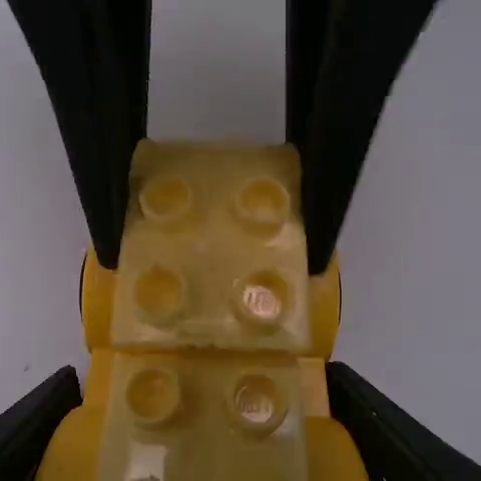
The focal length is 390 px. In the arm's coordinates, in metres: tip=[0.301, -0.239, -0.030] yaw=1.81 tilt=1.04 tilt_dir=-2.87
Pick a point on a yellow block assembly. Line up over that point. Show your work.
Yellow block assembly: at (212, 316)
Spot straight below the gripper: (203, 386)
Error right in the image ≈ 0.005 m
Error up in the image ≈ 0.003 m
Image right, in the arm's axes = (cos(yaw), sin(yaw)) = (cos(1.81), sin(1.81)) = (-0.237, 0.972)
Image up, in the arm's axes = (-sin(yaw), cos(yaw)) = (-0.972, -0.237)
Move = error right × image right + error up × image up = 0.005 × (-0.237, 0.972) + 0.003 × (-0.972, -0.237) = (-0.004, 0.004) m
New position = tip + move = (0.301, -0.239) + (-0.004, 0.004) = (0.297, -0.235) m
Length of the move = √((-0.004)² + 0.004²) = 0.006 m
Lined up before moving (within 0.02 m)? 0.006 < 0.02, so yes
